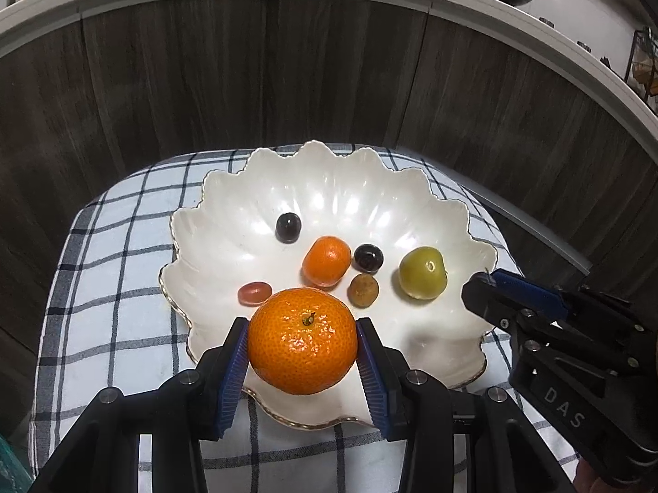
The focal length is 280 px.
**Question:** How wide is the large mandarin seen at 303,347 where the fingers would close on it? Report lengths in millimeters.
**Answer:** 42 millimeters wide.

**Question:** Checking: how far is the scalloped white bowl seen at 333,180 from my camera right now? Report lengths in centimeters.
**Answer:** Around 30.8 centimeters.

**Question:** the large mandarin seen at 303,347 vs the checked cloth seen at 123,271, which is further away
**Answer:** The checked cloth sits farther back.

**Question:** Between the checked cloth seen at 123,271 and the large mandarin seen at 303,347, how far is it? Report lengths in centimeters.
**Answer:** The distance is about 24.0 centimeters.

